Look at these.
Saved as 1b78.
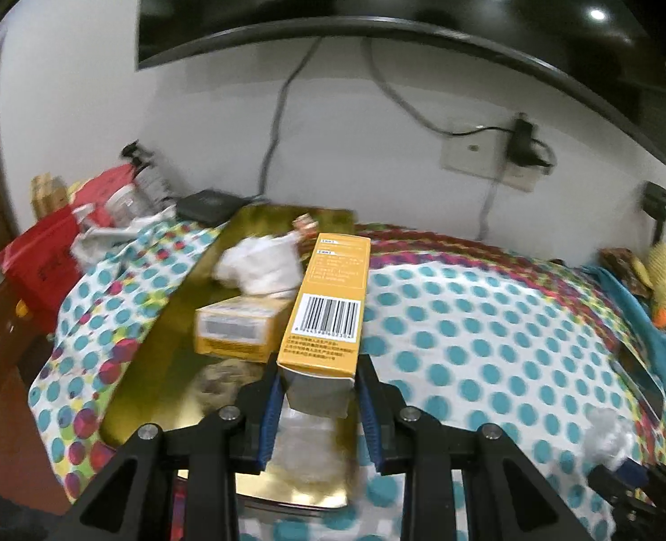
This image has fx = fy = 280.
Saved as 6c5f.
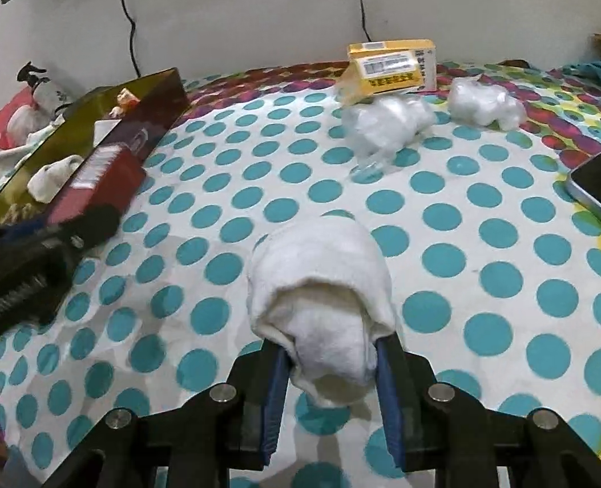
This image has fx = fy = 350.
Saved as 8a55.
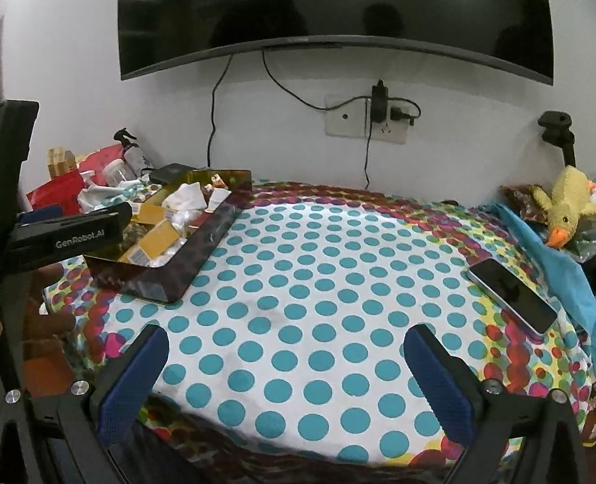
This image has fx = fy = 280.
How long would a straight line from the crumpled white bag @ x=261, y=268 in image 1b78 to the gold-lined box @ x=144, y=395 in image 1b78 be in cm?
15.0
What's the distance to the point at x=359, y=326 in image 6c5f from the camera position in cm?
10.1
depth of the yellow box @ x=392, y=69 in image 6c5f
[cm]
23.2
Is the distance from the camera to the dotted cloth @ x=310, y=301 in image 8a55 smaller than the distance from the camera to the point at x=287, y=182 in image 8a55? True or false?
true
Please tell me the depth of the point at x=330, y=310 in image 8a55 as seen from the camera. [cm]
30.4
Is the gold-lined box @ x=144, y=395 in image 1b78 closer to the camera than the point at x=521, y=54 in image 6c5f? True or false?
true
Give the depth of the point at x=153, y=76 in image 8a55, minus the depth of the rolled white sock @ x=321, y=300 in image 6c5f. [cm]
50.3
